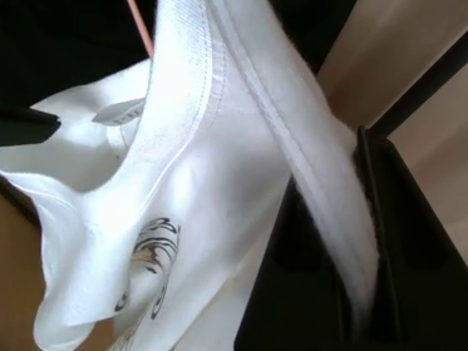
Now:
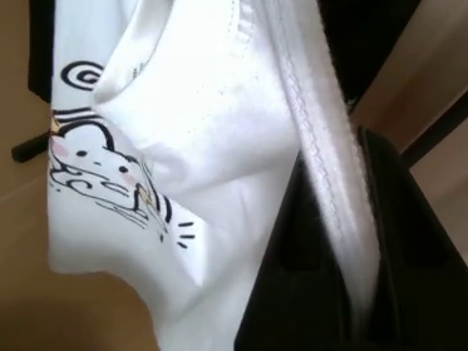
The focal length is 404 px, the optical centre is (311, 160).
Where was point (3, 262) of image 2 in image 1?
out of view
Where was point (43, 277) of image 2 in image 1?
out of view
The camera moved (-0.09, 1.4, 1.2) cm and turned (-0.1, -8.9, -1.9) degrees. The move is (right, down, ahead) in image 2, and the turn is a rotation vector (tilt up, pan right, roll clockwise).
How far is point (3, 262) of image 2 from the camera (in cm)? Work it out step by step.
Match in image 1: out of view, so can't triangulate
Depth ≈ 97.6 cm
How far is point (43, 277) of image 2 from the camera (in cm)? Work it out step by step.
Match in image 1: out of view, so can't triangulate
Depth ≈ 99.1 cm
